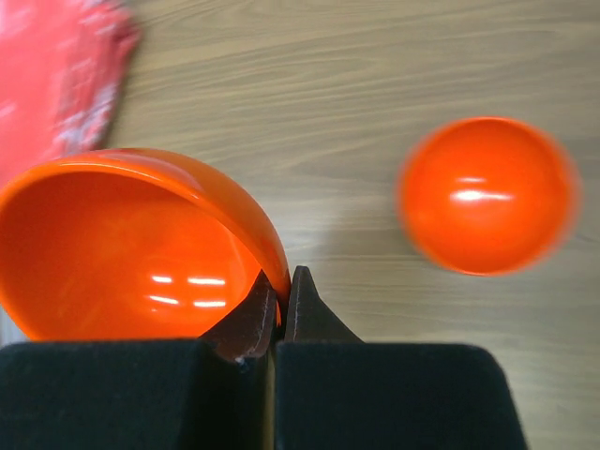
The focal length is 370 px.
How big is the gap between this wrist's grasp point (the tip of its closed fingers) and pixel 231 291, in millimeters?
30

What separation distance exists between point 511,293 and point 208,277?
255 mm

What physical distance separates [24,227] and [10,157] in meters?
0.387

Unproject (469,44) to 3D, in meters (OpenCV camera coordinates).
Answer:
(0.144, -0.158, 0.315)

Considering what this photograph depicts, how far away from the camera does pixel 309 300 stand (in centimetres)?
10.4

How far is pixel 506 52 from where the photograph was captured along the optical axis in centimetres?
30.6

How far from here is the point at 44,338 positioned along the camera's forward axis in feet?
0.439

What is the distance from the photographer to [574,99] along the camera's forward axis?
0.953 feet

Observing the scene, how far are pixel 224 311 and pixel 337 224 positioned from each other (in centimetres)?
19.7

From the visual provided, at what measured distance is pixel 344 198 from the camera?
0.342 metres

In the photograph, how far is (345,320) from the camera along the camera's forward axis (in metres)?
0.338

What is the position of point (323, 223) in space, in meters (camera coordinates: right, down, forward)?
(0.020, -0.003, 0.347)

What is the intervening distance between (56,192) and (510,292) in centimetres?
31.6

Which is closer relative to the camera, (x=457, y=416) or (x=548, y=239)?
(x=457, y=416)

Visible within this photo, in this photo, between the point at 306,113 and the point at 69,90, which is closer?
the point at 306,113

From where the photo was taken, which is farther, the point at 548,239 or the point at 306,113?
the point at 306,113

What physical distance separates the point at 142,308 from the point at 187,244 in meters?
0.035

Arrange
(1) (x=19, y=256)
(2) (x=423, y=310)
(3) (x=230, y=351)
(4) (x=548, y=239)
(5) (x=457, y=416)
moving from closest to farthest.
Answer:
1. (5) (x=457, y=416)
2. (3) (x=230, y=351)
3. (1) (x=19, y=256)
4. (4) (x=548, y=239)
5. (2) (x=423, y=310)

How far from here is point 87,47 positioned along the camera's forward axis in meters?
0.388

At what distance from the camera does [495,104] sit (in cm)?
30.7

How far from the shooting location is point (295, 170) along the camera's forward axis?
0.358m

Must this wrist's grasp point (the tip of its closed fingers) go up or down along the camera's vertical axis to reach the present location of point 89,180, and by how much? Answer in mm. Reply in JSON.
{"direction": "up", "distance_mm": 36}

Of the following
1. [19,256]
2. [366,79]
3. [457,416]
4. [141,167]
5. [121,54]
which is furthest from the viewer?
[121,54]

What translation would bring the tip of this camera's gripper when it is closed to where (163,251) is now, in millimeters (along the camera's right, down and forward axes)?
(-54, -9, 10)

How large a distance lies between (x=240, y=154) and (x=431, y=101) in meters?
0.188

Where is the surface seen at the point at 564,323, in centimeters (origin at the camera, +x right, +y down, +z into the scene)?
(20.7, 7.6, 28.7)

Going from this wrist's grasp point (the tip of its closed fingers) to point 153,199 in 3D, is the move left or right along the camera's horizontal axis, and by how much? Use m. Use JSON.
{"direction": "left", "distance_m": 0.053}
